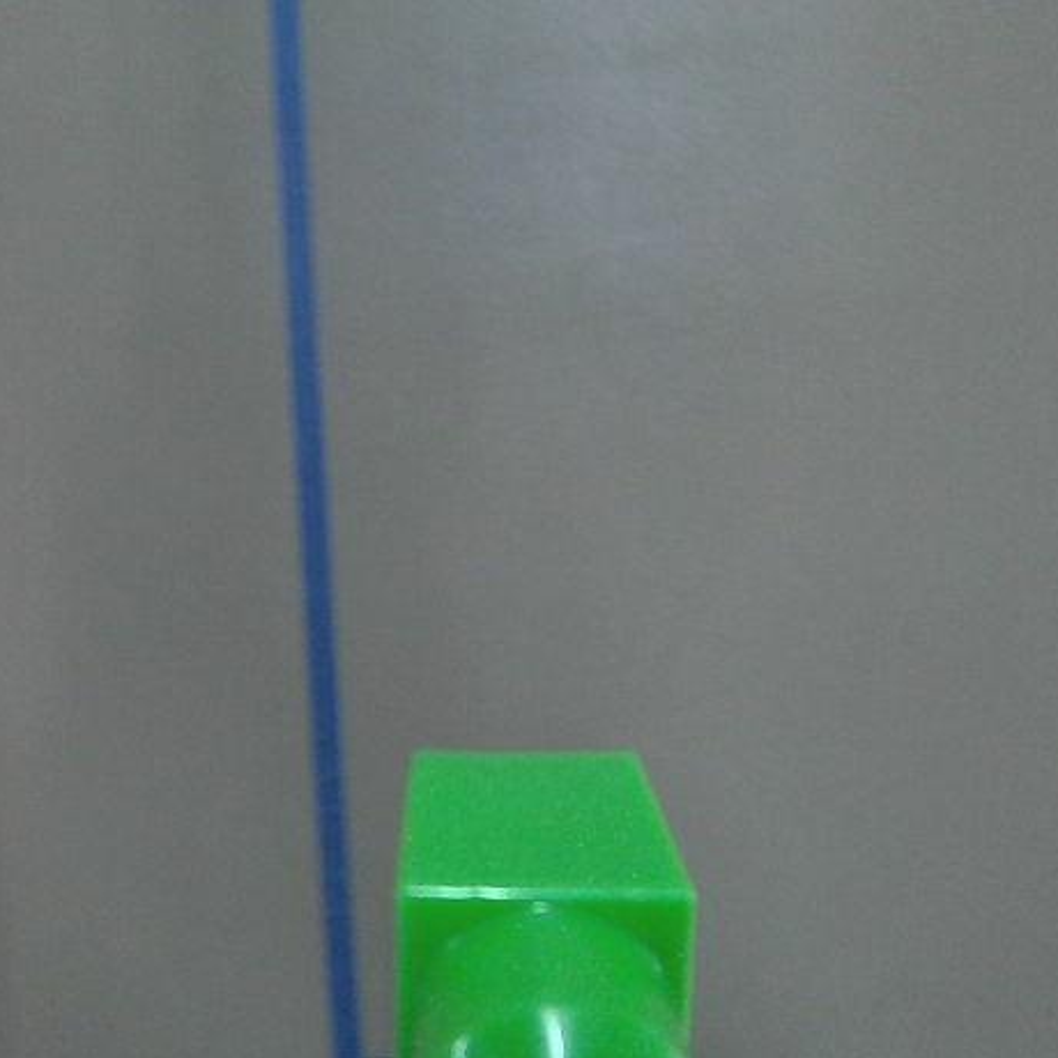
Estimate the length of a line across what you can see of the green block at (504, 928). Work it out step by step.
Real size ≈ 3.5 cm
Edge pixels: (399, 928), (693, 928)
Apparent size = 693 - 399 = 294 px
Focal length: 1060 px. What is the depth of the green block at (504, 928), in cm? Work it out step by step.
Depth = focal length * real size / apparent size = 1060 * 3.5 / 294 = 12.6 cm
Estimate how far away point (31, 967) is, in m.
0.351
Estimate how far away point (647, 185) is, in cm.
33.6
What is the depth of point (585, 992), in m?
0.113
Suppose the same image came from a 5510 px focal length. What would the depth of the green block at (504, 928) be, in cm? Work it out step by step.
Depth = focal length * real size / apparent size = 5510 * 3.5 / 294 = 65.6 cm
